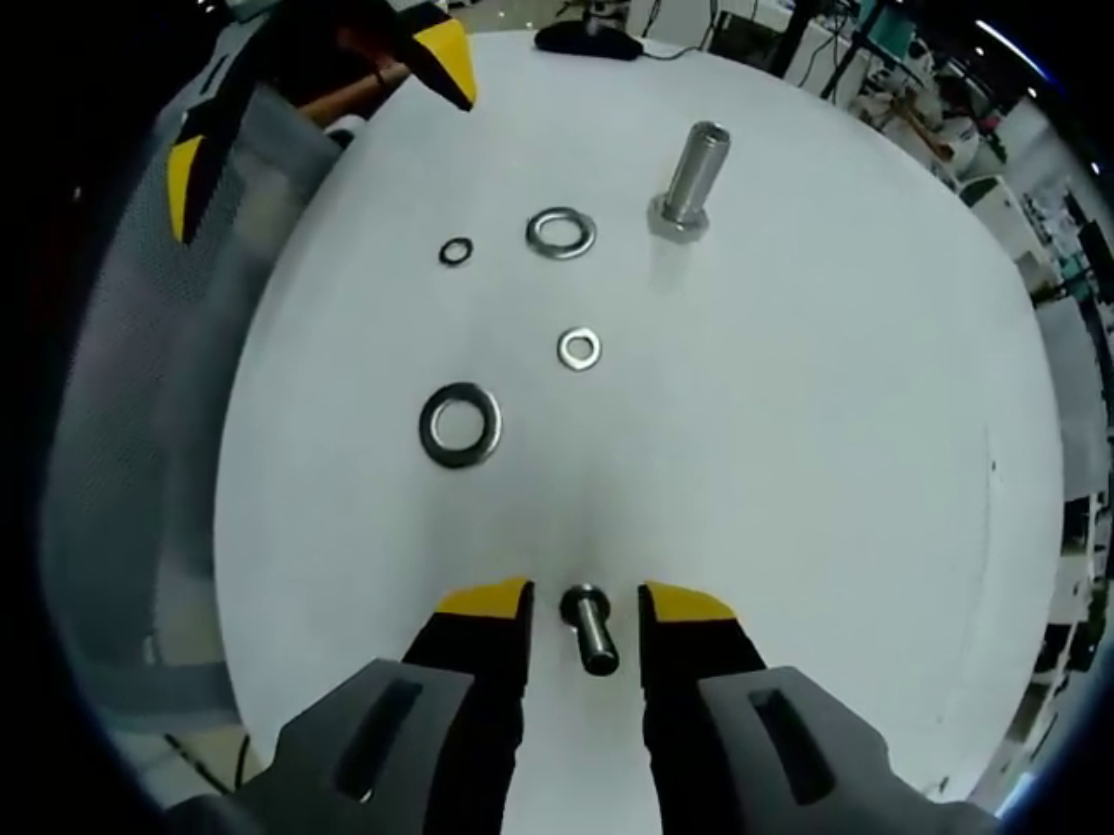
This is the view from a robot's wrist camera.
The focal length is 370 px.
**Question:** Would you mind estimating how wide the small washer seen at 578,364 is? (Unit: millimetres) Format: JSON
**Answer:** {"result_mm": 19}

